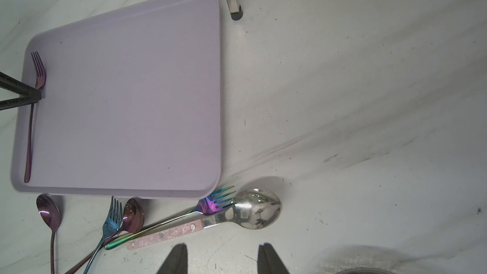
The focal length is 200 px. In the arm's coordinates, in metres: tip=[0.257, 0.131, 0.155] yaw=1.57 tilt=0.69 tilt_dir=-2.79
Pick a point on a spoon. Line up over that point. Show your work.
Spoon: pixel (256, 211)
Spot straight below the gripper: (256, 214)
Error right in the picture ~ 0.000 m
Error up in the picture ~ 0.003 m
Picture right, in the arm's axes = (cos(yaw), sin(yaw)) = (cos(1.57), sin(1.57)) = (0.001, 1.000)
Picture up, in the arm's axes = (-sin(yaw), cos(yaw)) = (-1.000, 0.001)
Move = error right * picture right + error up * picture up = 0.000 * (0.001, 1.000) + 0.003 * (-1.000, 0.001) = (-0.003, 0.000) m
Target = tip + move = (0.257, 0.131) + (-0.003, 0.000) = (0.254, 0.131) m
Distance to move = sqrt((-0.003)**2 + 0.000**2) = 0.003 m
Lined up already (within 0.02 m)? 0.003 < 0.02, so yes
